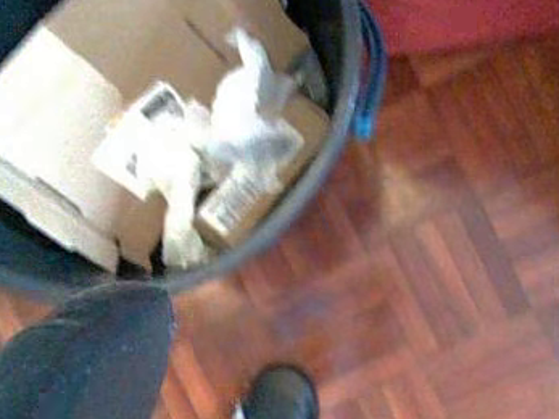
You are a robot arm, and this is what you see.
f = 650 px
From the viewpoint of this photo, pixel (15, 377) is 7.0 centimetres away.
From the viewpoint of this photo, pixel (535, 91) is 62.9 centimetres away.
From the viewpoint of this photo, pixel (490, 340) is 61.2 centimetres away.
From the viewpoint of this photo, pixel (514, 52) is 63.6 centimetres away.
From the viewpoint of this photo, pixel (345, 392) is 63.4 centimetres away.
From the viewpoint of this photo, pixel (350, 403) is 63.2 centimetres away.
